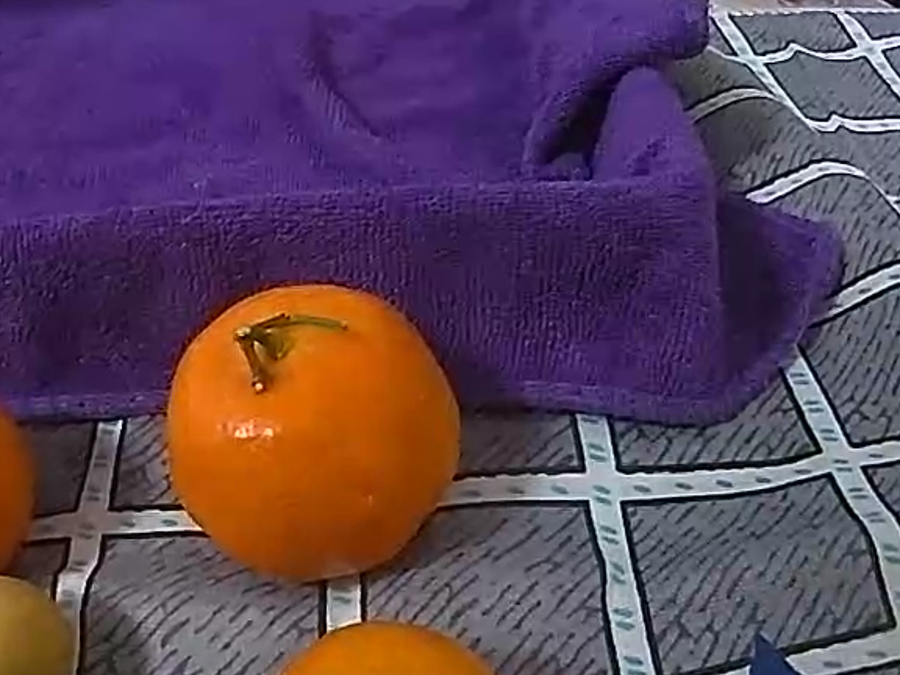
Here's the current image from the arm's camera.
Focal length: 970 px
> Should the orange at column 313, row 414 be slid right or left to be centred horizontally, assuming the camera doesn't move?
right
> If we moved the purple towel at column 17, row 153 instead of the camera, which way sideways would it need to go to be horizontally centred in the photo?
right
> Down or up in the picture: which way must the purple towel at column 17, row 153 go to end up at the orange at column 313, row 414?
down
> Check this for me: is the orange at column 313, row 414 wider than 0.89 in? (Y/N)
Y
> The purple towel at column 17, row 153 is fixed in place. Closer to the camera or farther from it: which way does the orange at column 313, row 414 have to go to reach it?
farther
